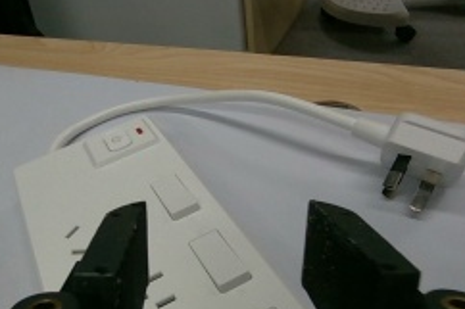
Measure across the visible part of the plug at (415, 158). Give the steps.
Real size: about 3.7 cm
Endpoints: (382, 142), (456, 179)
Size in the image = sqrt((456 - 382)^2 + (179 - 142)^2) = 83 px
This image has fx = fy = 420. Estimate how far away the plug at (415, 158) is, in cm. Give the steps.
Distance = focal length * real size / size in the image = 420 * 3.7 / 83 = 18.7 cm
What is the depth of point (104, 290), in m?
0.072
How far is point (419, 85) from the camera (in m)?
0.303
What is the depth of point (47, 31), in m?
1.737
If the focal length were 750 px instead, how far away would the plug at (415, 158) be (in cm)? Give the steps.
Distance = focal length * real size / size in the image = 750 * 3.7 / 83 = 33.4 cm
